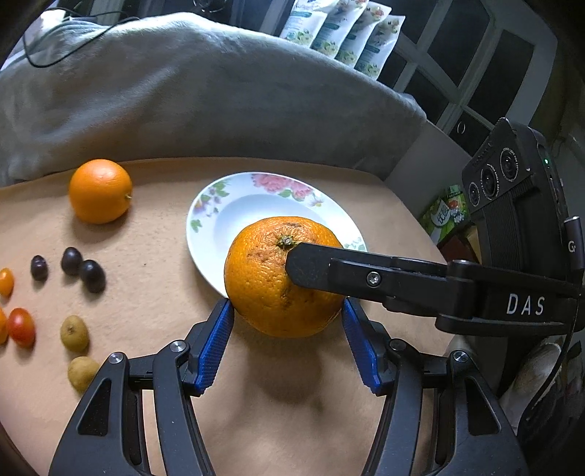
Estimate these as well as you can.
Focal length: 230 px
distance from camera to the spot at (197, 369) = 6.4 cm
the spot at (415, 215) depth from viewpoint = 69.1 cm
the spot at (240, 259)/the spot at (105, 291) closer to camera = The spot at (240, 259)
